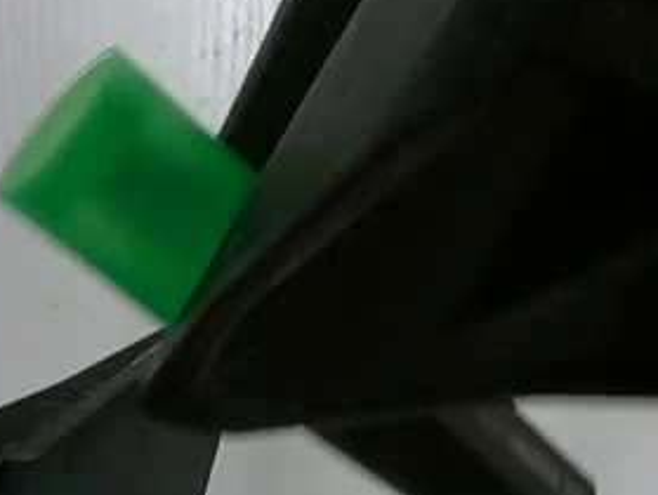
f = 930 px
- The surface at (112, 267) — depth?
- 10.0 cm.
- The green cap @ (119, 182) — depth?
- 9.8 cm.
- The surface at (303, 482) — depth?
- 29.2 cm.
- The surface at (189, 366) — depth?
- 10.4 cm.
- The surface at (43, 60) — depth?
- 26.2 cm.
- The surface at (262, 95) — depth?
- 11.5 cm.
